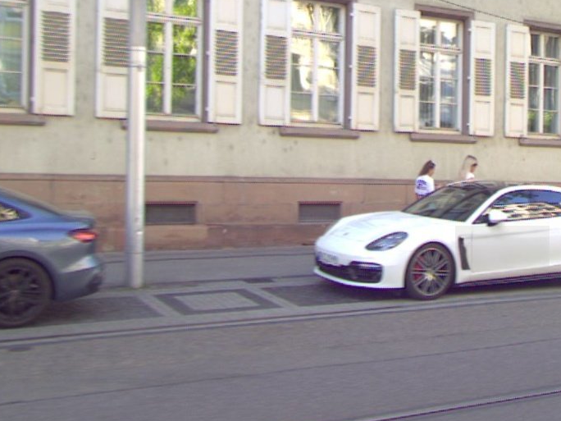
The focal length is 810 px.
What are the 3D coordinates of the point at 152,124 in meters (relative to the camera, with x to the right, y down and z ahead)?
(-2.15, -1.42, 13.96)

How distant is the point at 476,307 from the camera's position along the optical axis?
8.89 m

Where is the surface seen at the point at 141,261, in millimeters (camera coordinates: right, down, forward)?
(-2008, 710, 12157)

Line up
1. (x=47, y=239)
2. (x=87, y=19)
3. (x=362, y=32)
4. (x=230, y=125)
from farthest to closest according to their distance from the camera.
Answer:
(x=362, y=32) > (x=230, y=125) > (x=87, y=19) > (x=47, y=239)

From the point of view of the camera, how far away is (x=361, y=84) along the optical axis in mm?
15574

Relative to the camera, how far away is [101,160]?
1364 cm

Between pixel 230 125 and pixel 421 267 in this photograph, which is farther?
pixel 230 125

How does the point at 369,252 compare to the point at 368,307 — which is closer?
the point at 368,307

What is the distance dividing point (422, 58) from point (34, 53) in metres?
10.0

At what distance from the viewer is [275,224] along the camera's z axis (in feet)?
49.0

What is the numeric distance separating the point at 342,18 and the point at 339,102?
1547 millimetres

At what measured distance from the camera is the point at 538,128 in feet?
58.5

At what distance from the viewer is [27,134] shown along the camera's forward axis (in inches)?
518

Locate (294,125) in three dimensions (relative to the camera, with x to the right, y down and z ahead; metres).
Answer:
(0.28, -1.51, 14.97)

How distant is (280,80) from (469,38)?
14.8 feet

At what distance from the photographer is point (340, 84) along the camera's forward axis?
51.1 ft

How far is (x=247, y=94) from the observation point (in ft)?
48.1

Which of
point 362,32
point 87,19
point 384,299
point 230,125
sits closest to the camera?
point 384,299

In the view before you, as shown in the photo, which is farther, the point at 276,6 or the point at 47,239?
the point at 276,6

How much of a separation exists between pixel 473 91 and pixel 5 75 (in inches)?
358

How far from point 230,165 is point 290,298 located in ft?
17.5

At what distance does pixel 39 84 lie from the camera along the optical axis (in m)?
13.1

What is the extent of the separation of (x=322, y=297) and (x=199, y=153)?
529 cm
